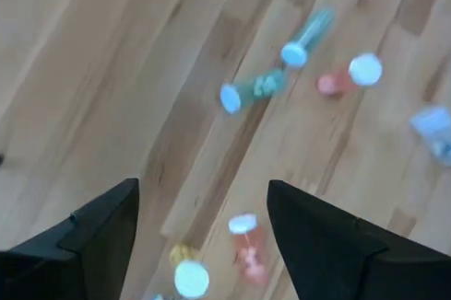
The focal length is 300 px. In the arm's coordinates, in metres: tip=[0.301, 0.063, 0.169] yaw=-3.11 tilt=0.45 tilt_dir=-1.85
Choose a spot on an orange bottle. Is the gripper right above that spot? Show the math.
Orange bottle: at (246, 231)
Where the gripper would land: (166, 176)
Error right in the picture ≈ 0.079 m
Error up in the picture ≈ -0.056 m
Picture right, in the arm's axes = (cos(yaw), sin(yaw)) = (cos(-3.11), sin(-3.11)) = (-1.000, -0.032)
Picture up, in the arm's axes = (-sin(yaw), cos(yaw)) = (0.032, -1.000)
Move = error right × picture right + error up × picture up = 0.079 × (-1.000, -0.032) + (-0.056) × (0.032, -1.000) = (-0.081, 0.053) m
Goal = tip + move = (0.301, 0.063) + (-0.081, 0.053) = (0.220, 0.116) m
Length of the move = √((-0.081)² + 0.053²) = 0.097 m
Lined up (within 0.02 m)? 0.097 ≥ 0.02, so no
